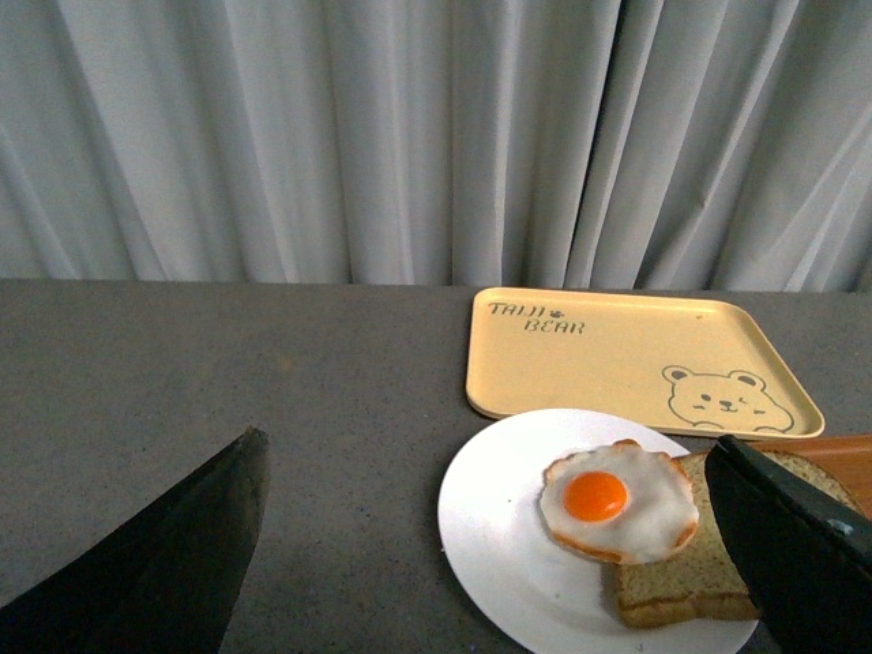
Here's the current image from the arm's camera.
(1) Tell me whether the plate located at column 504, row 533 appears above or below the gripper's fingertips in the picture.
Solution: In the picture, the plate located at column 504, row 533 is below the gripper's fingertips.
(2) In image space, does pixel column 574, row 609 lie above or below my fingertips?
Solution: In the picture, pixel column 574, row 609 is below the fingertips.
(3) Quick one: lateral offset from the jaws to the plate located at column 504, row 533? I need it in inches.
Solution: About 1.5 in right.
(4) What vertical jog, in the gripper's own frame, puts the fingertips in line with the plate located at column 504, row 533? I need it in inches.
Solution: It's 9.2 in down in the gripper's frame.
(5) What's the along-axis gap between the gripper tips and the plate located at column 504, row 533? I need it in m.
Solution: 0.177 m ahead.
